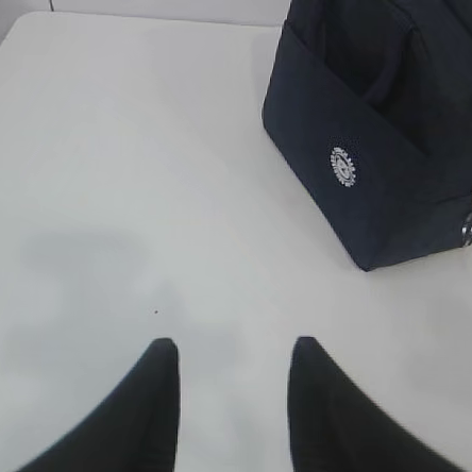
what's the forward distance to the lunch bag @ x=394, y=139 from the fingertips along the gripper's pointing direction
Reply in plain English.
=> Close to 21.3 cm.
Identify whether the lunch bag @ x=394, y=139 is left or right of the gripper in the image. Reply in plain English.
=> Right.
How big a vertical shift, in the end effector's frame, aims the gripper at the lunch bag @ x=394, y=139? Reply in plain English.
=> 1.5 cm up relative to the gripper axis.
